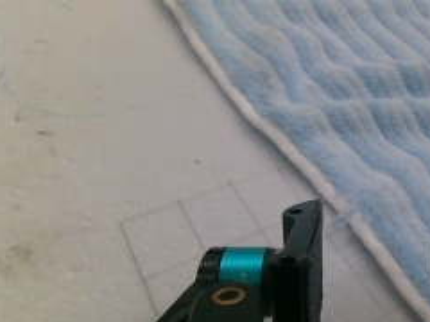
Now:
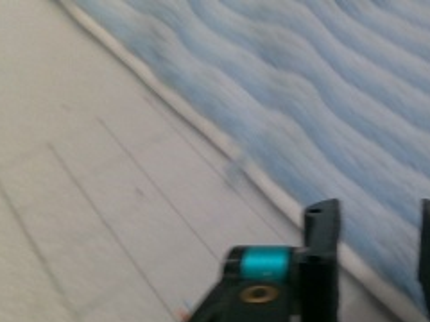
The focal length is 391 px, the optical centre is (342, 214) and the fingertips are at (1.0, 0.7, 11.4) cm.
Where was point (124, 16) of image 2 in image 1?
[236, 54]
